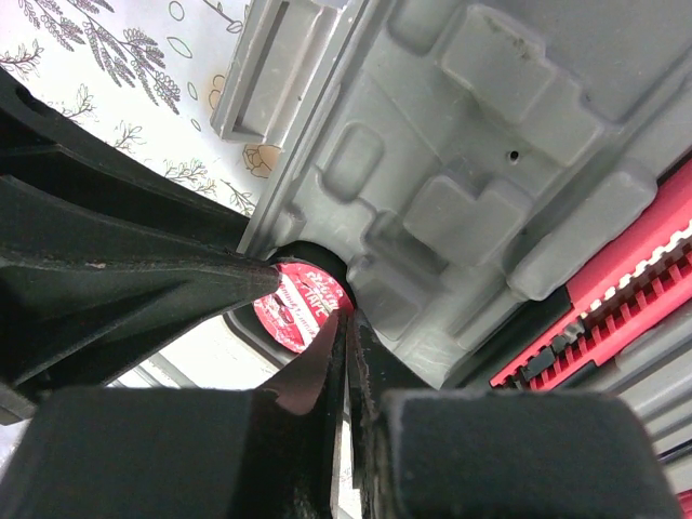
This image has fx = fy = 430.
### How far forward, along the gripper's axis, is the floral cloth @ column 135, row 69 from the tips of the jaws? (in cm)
7.9 cm

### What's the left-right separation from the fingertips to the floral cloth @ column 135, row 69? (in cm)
left 8.2 cm

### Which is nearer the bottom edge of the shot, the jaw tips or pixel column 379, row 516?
pixel column 379, row 516

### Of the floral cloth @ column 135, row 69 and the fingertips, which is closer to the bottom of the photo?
the fingertips

